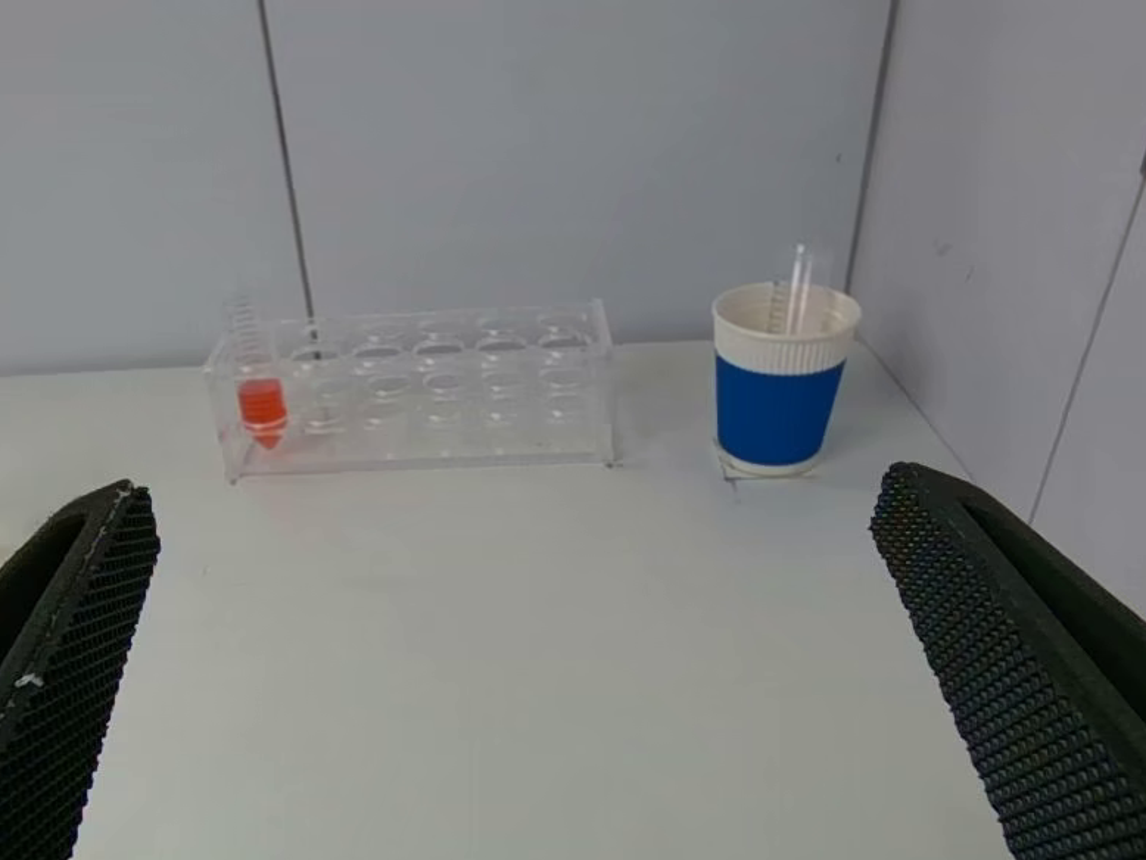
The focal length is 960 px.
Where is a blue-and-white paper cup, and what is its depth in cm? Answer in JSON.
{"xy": [778, 370], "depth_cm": 50.1}
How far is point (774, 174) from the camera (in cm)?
65.7
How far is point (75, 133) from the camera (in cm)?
65.6
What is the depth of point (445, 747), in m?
0.400
